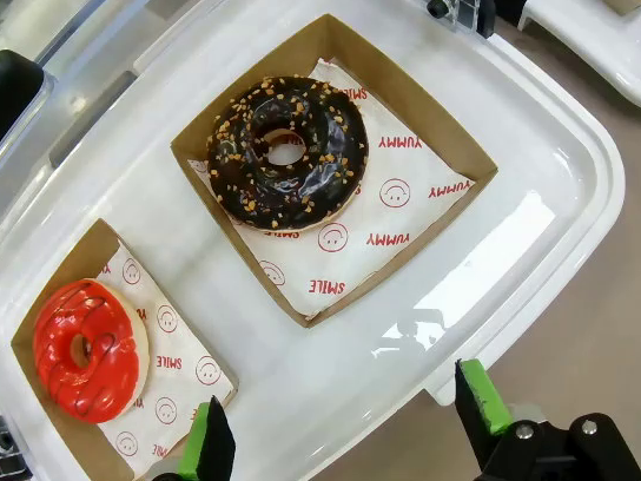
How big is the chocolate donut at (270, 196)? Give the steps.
True size: about 8.7 cm
Edges: (209, 152), (367, 152)
Apparent size = 367 - 209 = 158 px
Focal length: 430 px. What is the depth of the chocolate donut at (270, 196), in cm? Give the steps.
Distance = focal length * true size / apparent size = 430 * 8.7 / 158 = 23.7 cm
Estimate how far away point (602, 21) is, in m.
0.213
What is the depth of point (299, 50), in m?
0.242
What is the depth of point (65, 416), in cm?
25.2
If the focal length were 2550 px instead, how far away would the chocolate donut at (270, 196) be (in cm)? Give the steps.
Distance = focal length * true size / apparent size = 2550 * 8.7 / 158 = 140.4 cm
